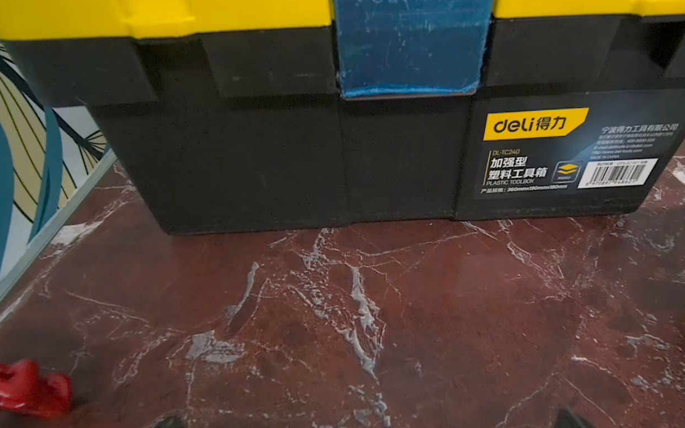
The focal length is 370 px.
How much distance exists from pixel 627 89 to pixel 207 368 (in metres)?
0.253

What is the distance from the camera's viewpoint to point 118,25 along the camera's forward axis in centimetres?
15.9

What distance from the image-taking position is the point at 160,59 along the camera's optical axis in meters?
0.172

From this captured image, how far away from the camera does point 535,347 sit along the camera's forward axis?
0.190 metres

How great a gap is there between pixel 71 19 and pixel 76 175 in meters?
0.296

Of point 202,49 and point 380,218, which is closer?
point 202,49

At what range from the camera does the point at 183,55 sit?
0.558 ft

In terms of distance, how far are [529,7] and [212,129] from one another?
157mm

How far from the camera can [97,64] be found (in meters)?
0.169

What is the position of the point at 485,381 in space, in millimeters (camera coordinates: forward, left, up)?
(180, -72, -78)

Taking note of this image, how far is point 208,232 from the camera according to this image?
263mm

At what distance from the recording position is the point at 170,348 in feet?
0.687

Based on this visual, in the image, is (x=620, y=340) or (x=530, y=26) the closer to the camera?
(x=530, y=26)

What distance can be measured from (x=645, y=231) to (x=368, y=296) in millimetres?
192

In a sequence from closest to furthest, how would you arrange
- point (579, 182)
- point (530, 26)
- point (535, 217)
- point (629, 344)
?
1. point (530, 26)
2. point (629, 344)
3. point (579, 182)
4. point (535, 217)

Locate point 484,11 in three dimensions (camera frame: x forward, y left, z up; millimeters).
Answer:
(148, -58, 77)

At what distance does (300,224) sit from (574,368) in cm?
17.7

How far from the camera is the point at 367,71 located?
165mm

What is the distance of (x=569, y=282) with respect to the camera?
215 mm

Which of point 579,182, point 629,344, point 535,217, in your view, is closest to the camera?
point 629,344

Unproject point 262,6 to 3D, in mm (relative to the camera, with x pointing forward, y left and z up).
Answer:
(151, 31, 77)

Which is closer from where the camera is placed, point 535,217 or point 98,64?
point 98,64

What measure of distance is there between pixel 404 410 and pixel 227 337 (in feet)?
0.335
